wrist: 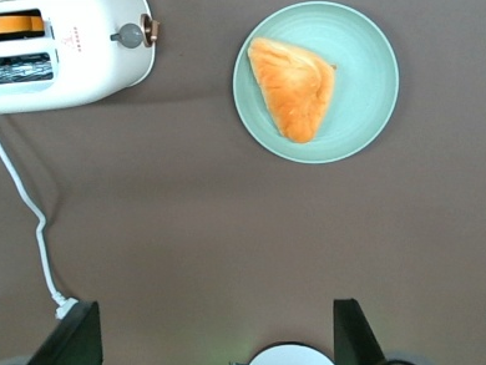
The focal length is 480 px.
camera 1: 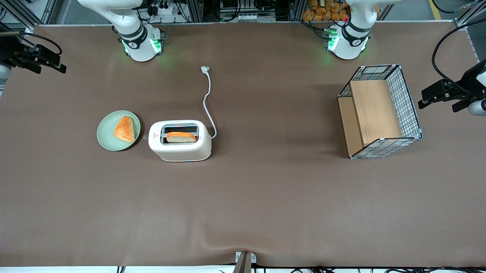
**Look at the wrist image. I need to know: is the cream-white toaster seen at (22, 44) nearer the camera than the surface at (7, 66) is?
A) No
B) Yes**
B

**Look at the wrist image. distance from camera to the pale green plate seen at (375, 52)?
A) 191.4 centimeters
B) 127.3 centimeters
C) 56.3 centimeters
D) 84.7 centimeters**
C

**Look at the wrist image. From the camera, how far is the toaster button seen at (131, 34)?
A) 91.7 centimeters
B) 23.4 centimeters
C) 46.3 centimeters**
C

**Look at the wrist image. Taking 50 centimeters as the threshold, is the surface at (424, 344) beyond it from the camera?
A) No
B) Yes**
B

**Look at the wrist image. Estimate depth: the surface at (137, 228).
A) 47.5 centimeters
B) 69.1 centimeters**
B

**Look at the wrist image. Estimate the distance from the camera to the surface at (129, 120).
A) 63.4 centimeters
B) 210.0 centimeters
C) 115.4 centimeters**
A

